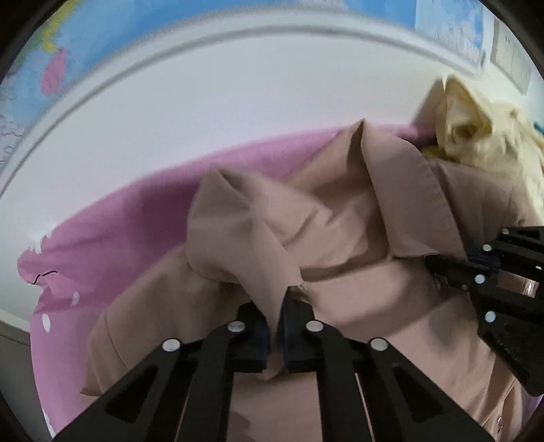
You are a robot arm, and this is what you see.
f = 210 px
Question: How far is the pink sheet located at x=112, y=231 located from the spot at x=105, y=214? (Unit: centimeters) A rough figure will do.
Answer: 2

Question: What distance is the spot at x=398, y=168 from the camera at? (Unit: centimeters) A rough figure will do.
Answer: 15

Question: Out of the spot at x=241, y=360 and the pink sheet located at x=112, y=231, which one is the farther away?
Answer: pink sheet located at x=112, y=231

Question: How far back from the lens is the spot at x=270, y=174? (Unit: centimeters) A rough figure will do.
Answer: 16

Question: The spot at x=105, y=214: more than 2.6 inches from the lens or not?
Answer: Yes

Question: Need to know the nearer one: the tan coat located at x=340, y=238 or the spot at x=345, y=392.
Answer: spot at x=345, y=392

